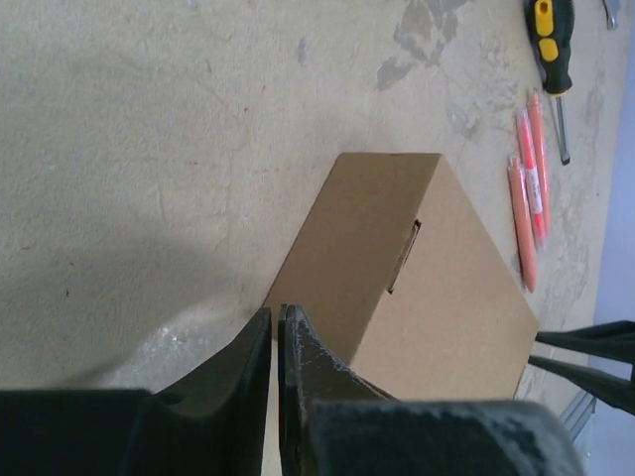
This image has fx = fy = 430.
Q1. If you measured from the camera, how much farther would point [262, 25] be than point [151, 80]?
A1. 2.8 cm

Q2. Figure out whether point [149, 456] or point [197, 400] is nearer the camera.
A2. point [149, 456]

Q3. Point [197, 400] is how far from point [316, 242]?
A3. 11.1 cm

Q4. Depth of point [316, 242] from the viewer?
A4. 17.8 cm

Q5. Camera-to-point [621, 111] range?
A5. 65.4 cm

Q6. depth of point [601, 265]
A6. 65.5 cm

Q7. Kindly provide the distance between point [151, 80] and point [262, 25].
A7. 5.2 cm

